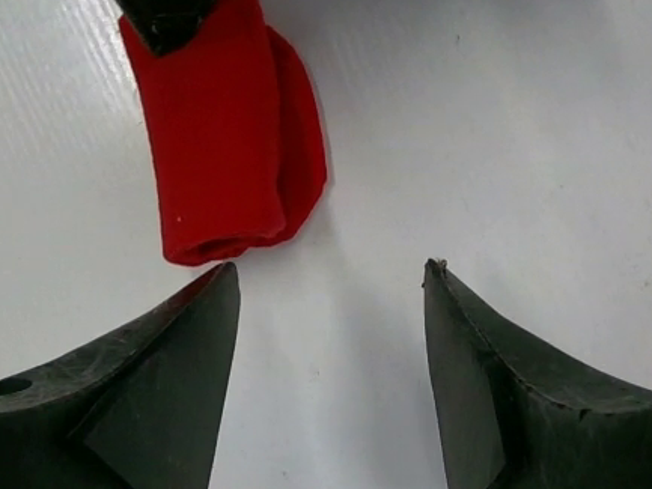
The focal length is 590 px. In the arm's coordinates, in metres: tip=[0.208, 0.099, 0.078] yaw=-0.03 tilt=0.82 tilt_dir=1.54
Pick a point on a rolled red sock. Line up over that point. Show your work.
Rolled red sock: at (228, 136)
Spot straight below the gripper: (336, 245)
Gap right in the picture: about -0.033 m
Gap up in the picture: about 0.038 m
Picture right, in the arm's axes = (cos(yaw), sin(yaw)) = (cos(-0.03), sin(-0.03)) = (1.000, -0.030)
Picture up, in the arm's axes = (-sin(yaw), cos(yaw)) = (0.030, 1.000)
Move = gap right * picture right + gap up * picture up = -0.033 * (1.000, -0.030) + 0.038 * (0.030, 1.000) = (-0.032, 0.039) m
Target = tip + move = (0.208, 0.099) + (-0.032, 0.039) = (0.176, 0.138) m
Distance to move = sqrt((-0.032)^2 + 0.039^2) = 0.050 m
Already lined up (within 0.02 m)? 0.050 >= 0.02, so no
